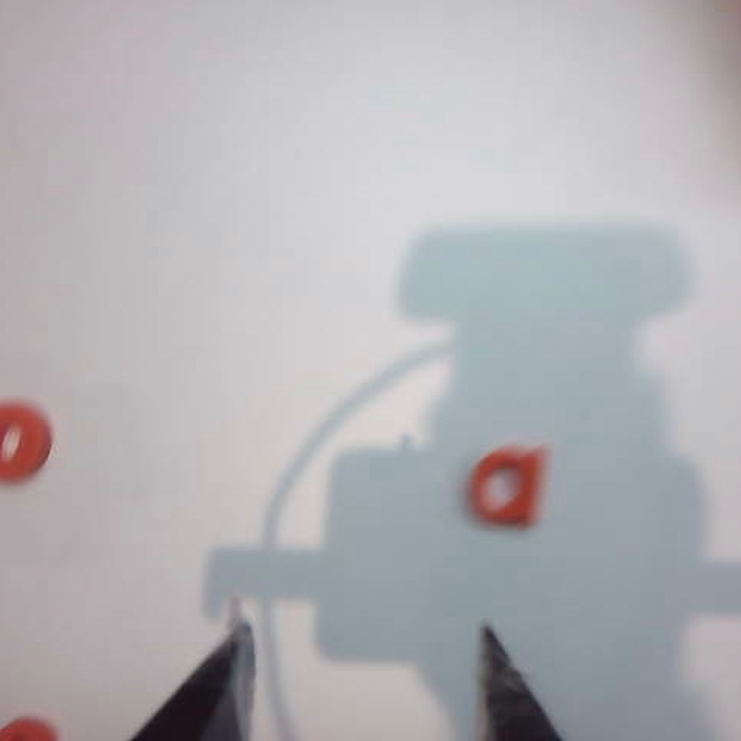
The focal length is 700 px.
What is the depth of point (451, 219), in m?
0.22
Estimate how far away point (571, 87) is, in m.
0.22
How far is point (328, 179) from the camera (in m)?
0.23
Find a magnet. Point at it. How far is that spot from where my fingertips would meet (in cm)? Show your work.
Where the fingertips would meet: pixel (361, 641), depth ≈ 9.6 cm
Magnet: pixel (8, 416), depth ≈ 22.9 cm
Forward = object depth − fingertip depth = 22.9 − 9.6 = 13.3 cm
Right of the fingertips ≈ -12.7 cm
Down from the fingertips ≈ -2.2 cm
Distance = √(forward² + right² + down²) = √(13.3² + (-12.7)² + (-2.2)²) = 18.5 cm
